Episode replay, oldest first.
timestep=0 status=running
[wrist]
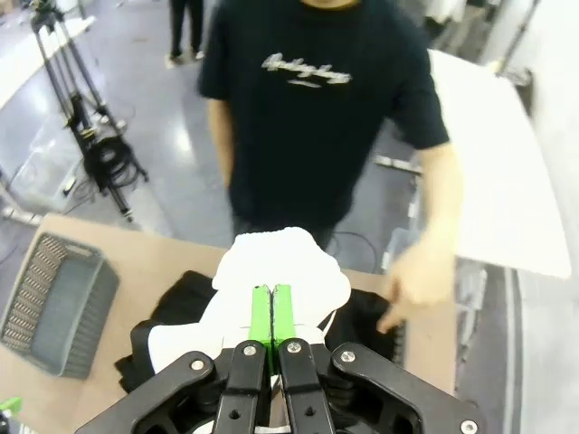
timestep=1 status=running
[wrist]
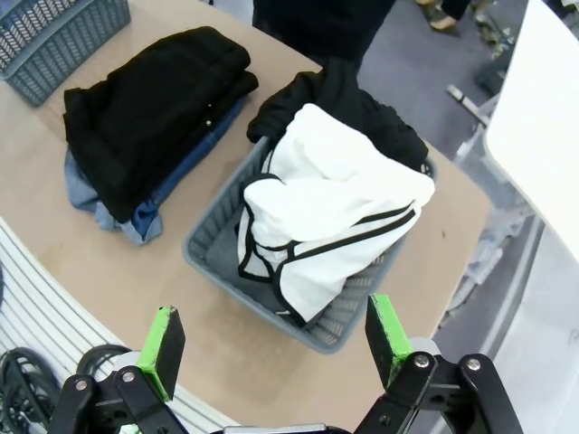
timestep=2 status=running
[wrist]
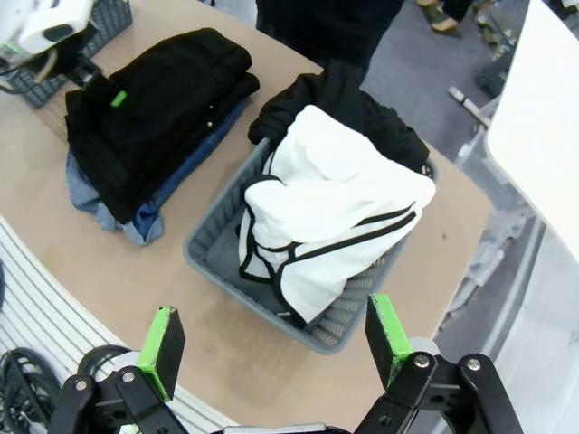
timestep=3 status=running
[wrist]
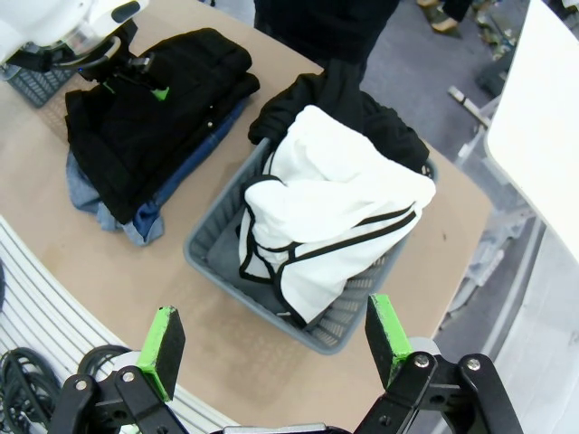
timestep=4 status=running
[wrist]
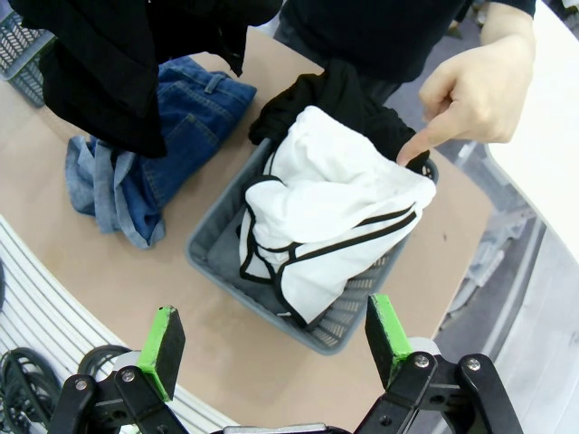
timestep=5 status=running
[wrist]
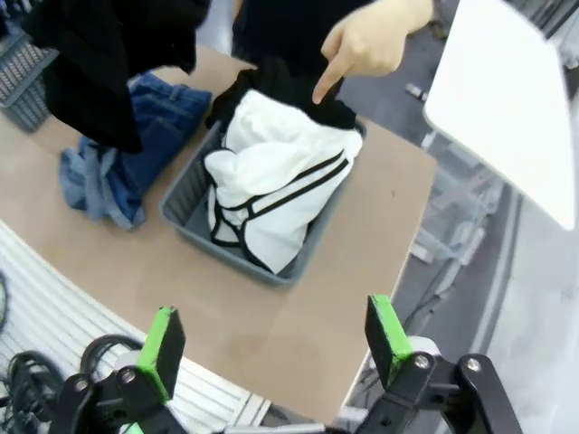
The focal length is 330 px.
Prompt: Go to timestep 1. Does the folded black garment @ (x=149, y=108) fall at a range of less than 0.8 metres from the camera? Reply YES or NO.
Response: YES

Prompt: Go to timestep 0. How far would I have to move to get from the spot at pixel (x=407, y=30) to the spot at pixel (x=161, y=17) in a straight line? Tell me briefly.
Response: About 3.75 metres apart.

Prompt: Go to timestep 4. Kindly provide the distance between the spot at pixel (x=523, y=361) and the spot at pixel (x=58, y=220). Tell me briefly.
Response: Estimated: 1.82 metres.

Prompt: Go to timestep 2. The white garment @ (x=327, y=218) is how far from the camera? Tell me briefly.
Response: Depth: 0.38 metres.

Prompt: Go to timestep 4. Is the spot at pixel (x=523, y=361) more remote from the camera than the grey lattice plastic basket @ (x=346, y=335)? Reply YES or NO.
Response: YES

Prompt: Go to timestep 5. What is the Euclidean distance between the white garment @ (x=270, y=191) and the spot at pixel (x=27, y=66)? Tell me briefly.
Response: I'd say 0.78 metres.

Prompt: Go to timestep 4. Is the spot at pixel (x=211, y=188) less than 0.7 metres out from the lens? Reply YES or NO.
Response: YES

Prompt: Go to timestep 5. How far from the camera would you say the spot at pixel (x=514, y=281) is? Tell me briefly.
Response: Its depth is about 1.50 metres.

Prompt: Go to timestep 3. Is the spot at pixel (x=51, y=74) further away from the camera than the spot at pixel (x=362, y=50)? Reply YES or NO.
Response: NO

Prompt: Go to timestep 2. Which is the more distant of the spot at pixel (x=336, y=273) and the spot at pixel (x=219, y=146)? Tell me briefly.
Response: The spot at pixel (x=219, y=146) is farther.

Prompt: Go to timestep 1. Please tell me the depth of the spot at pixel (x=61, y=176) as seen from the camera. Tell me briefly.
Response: Approximately 0.47 metres.

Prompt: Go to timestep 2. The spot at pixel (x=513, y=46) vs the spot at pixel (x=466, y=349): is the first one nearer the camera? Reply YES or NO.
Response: NO

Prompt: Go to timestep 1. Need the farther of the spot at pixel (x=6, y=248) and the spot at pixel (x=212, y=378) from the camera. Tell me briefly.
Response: The spot at pixel (x=6, y=248) is the farther one.

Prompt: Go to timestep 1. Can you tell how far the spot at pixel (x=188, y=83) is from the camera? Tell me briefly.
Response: Close to 0.47 metres.

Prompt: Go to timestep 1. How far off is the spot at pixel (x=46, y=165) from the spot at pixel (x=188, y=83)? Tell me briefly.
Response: Best guess: 0.30 metres.

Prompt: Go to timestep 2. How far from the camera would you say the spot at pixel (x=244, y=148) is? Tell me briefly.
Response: Around 0.53 metres.

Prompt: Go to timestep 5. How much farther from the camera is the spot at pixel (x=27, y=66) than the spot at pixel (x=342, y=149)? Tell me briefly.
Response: The spot at pixel (x=27, y=66) sits 0.13 metres further back.

